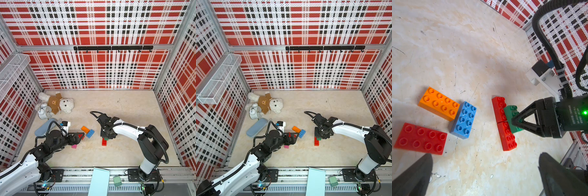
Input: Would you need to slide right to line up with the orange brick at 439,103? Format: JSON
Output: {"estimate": false}
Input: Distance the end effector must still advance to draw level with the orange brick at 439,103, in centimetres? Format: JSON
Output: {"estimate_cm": 10.5}
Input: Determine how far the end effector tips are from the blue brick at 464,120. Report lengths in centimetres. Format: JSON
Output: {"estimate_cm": 11.9}
